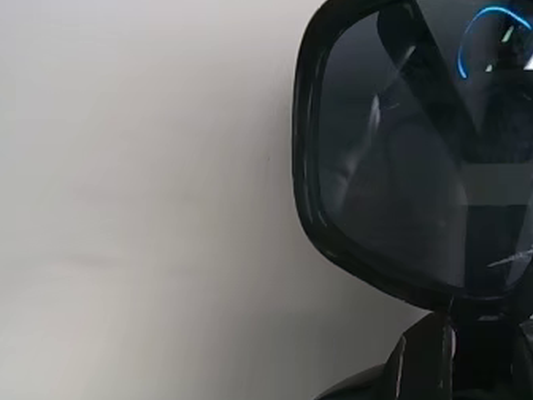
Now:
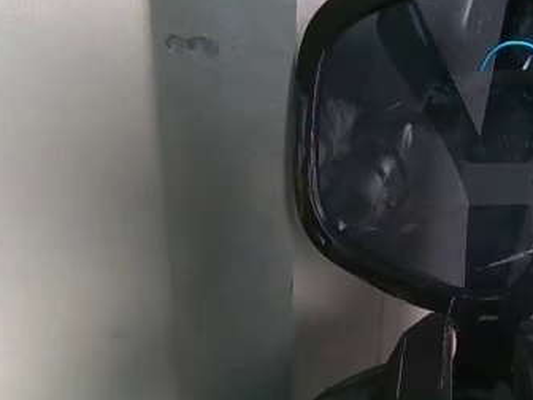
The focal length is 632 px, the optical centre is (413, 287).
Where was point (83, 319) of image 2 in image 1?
hidden
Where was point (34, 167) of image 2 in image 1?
hidden
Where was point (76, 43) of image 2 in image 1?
hidden
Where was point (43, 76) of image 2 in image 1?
hidden
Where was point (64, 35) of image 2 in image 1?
hidden
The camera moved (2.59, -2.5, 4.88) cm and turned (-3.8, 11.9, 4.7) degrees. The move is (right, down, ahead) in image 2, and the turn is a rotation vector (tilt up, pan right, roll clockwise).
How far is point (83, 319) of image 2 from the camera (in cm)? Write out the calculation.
Match in image 1: hidden, so can't triangulate
Depth by eye: about 13.4 cm
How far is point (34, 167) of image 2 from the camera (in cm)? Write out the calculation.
Match in image 1: hidden, so can't triangulate
Depth by eye: about 11.7 cm
